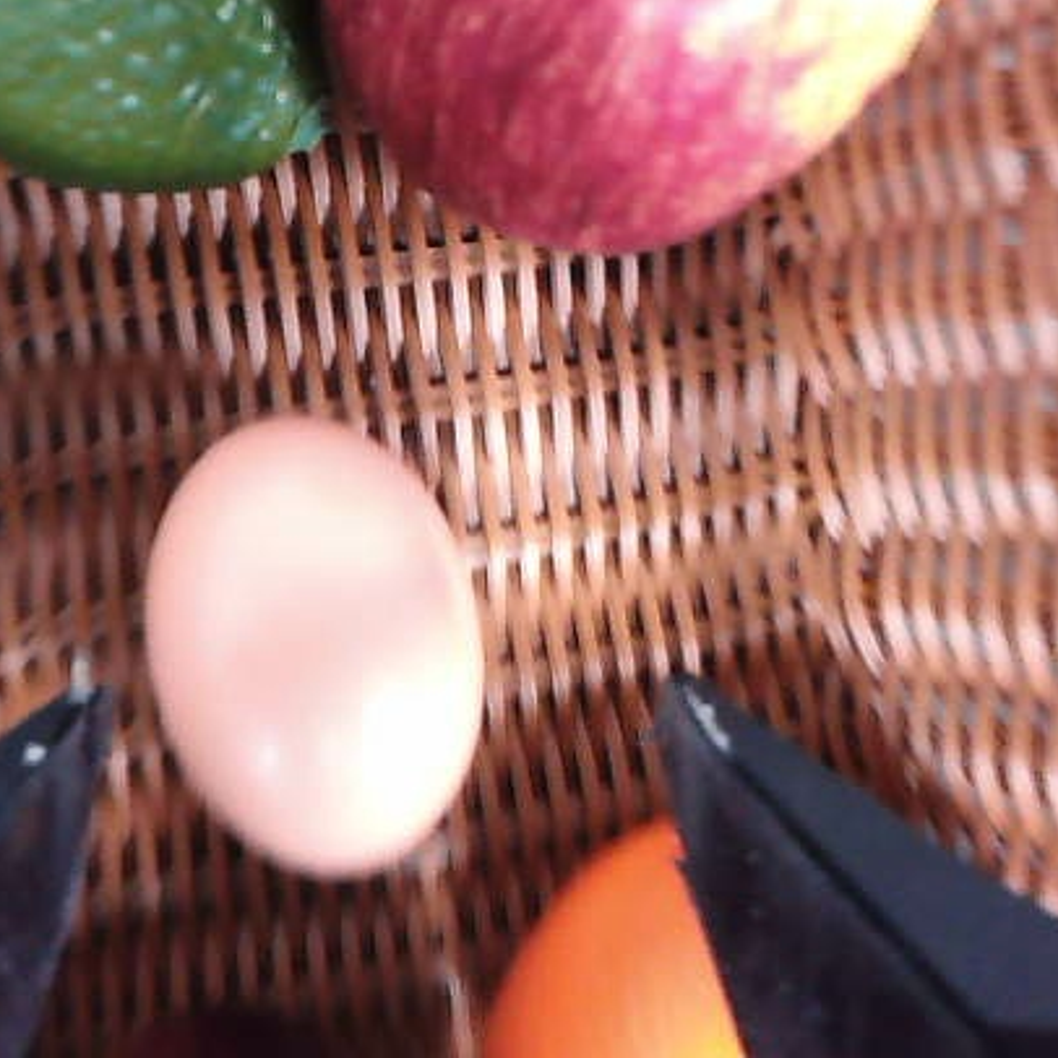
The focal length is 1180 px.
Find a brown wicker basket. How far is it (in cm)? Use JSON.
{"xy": [845, 457], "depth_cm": 17.9}
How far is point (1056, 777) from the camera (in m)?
0.16
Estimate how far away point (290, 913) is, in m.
0.18
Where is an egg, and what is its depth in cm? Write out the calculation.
Pixel: (314, 613)
Opposite edges: (289, 418), (340, 877)
Size in the image = sqrt((340 - 289)^2 + (877 - 418)^2) = 462 px
True size ≈ 5.9 cm
Depth = focal length * true size / size in the image = 1180 * 5.9 / 462 = 15.1 cm
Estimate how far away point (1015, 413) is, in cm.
15.4
